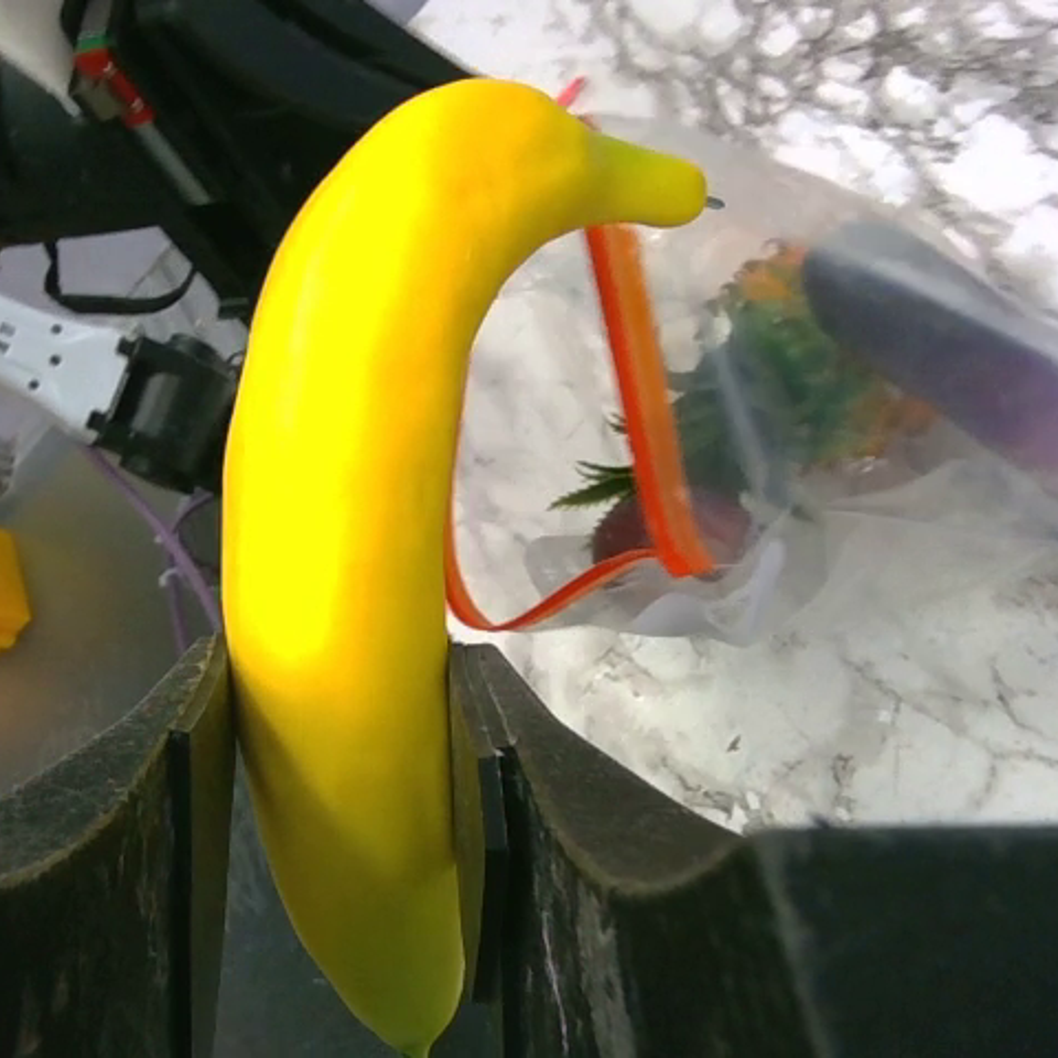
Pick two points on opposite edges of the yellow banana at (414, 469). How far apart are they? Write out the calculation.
Actual size ≈ 12.8 cm
Opposite edges: (284, 895), (531, 90)
Size in pixels = √((531 − 284)² + (895 − 90)²) = 842 px
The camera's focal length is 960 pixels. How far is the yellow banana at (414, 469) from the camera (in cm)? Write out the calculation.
Distance from the camera = focal length × actual size / size in pixels = 960 × 12.8 / 842 = 14.6 cm
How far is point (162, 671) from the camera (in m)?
0.684
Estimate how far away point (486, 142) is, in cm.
14.4
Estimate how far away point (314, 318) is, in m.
0.130
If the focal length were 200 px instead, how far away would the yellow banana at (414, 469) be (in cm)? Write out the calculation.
Distance from the camera = focal length × actual size / size in pixels = 200 × 12.8 / 842 = 3.0 cm
